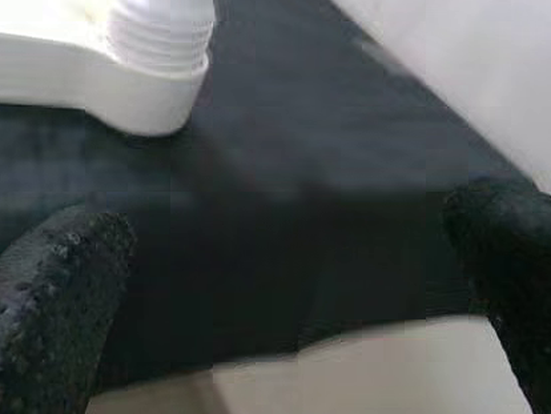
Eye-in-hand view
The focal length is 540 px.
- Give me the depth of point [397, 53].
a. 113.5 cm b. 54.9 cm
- b
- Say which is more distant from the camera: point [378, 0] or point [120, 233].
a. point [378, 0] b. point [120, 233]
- a
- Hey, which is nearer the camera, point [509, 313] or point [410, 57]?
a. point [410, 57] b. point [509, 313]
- b
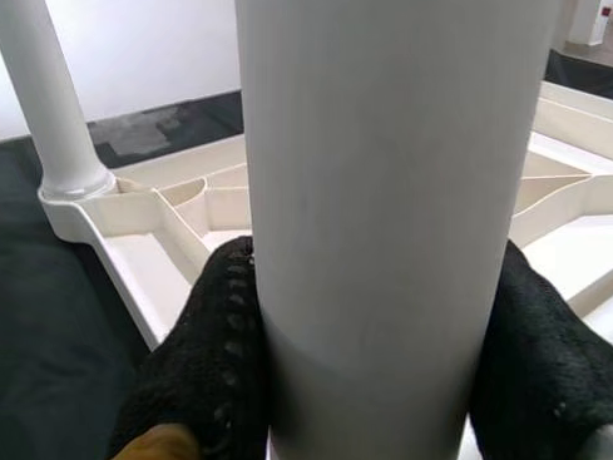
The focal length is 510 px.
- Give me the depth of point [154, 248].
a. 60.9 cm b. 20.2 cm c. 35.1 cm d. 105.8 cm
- c
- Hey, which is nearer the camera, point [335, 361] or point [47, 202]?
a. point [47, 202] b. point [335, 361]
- b
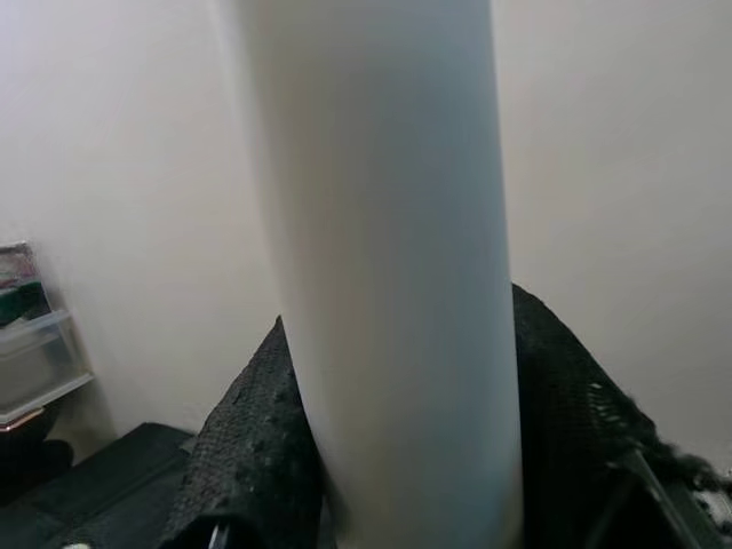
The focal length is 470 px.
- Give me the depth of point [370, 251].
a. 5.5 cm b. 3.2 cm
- a
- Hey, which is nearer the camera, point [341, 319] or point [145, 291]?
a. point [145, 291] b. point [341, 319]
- b
